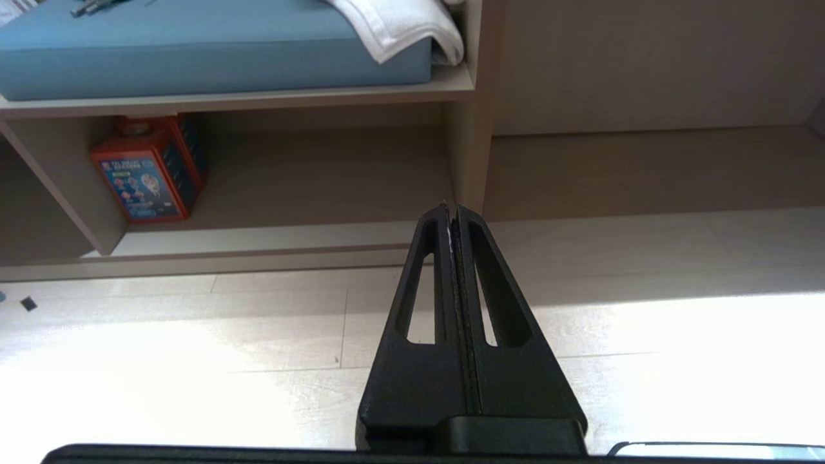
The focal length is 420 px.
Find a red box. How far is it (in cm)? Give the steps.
Pixel: (138, 162)
Opposite edges: (127, 137), (167, 220)
Size in the image = √((167 − 127)² + (220 − 137)²) = 92 px
True size ≈ 19.7 cm
Distance from the camera = focal length × true size ÷ size in the image = 420 × 19.7 ÷ 92 = 89.9 cm
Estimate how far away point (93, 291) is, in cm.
93.5
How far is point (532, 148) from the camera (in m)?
1.294
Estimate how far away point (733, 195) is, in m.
1.129
